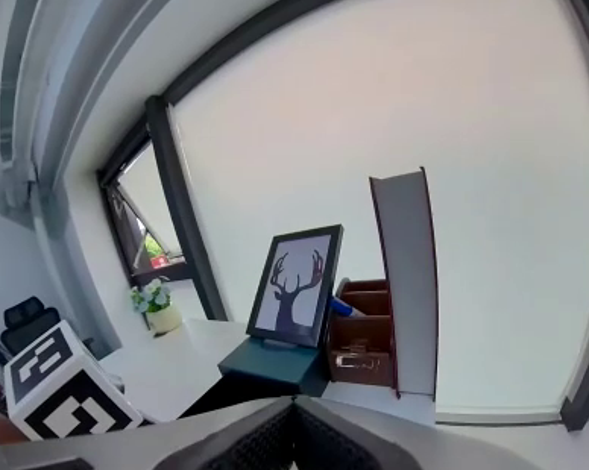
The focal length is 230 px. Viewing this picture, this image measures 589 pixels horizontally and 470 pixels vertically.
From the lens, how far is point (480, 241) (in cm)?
57.3

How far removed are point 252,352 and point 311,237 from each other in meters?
0.219

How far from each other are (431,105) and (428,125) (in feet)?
0.194

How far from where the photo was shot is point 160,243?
1.490 metres

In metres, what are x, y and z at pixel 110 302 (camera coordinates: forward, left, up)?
(1.341, 1.339, -0.425)

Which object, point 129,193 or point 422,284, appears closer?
point 422,284

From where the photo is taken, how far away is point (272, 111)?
819mm

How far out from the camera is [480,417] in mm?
625

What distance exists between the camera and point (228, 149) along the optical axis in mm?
943

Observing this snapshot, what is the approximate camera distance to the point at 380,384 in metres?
0.263

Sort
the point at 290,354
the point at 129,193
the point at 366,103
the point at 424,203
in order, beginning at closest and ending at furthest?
the point at 424,203
the point at 290,354
the point at 366,103
the point at 129,193

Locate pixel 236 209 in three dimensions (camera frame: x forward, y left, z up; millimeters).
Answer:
(985, 250, 112)

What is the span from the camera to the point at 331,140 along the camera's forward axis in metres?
0.740

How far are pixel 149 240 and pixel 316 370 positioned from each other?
5.780 ft

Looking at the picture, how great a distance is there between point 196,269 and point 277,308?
2.681 ft

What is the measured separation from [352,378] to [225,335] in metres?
0.374

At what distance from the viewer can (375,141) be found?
0.678 m

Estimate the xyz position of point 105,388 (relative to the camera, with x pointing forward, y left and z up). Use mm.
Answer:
(98, 121, -90)

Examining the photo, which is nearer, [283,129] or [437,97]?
[437,97]

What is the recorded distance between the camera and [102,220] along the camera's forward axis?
1.430 m

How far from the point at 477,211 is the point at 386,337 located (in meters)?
0.535

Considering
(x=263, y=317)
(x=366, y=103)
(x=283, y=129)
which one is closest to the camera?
(x=263, y=317)

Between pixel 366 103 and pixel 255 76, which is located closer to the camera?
pixel 366 103
